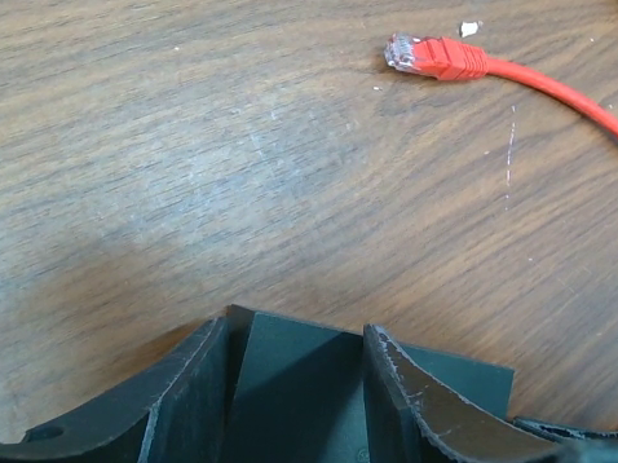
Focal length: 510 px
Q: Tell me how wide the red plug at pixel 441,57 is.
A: 1.4 cm
